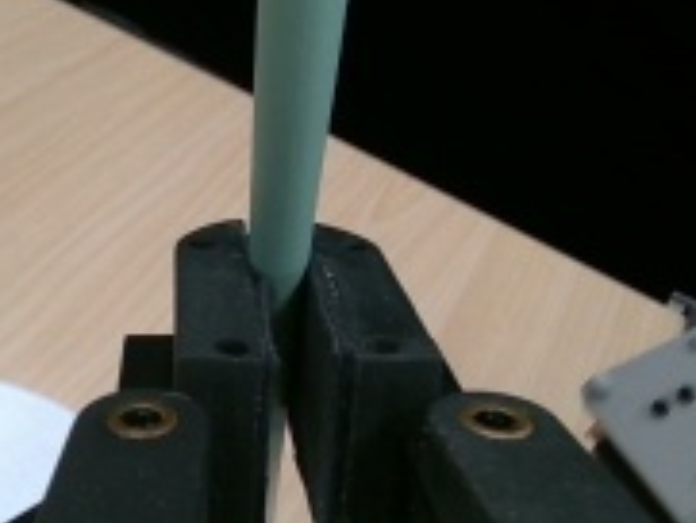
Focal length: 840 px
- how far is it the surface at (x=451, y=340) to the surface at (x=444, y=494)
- 15.2 inches
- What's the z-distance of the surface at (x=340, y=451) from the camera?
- 3.4 inches
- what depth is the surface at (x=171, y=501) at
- 2.5 inches
